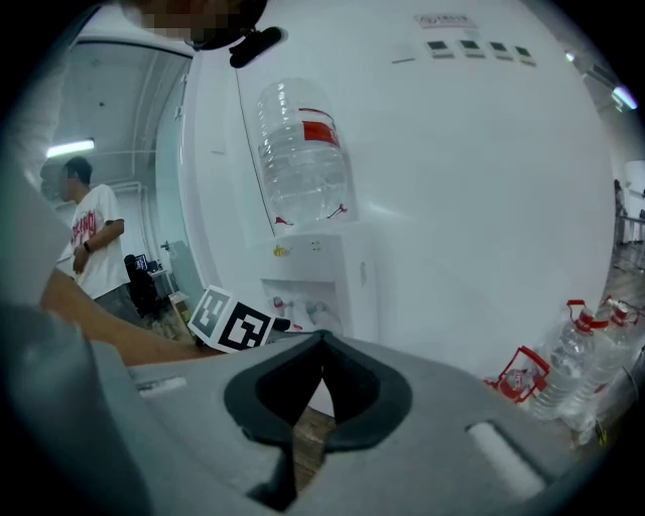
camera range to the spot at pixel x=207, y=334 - 134 mm
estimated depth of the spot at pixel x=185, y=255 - 749 mm
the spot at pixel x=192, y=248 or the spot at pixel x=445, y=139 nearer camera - The spot at pixel x=445, y=139
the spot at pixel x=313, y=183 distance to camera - 352 mm
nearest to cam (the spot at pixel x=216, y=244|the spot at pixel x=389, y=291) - The spot at pixel x=389, y=291
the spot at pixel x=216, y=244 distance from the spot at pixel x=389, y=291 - 898 mm
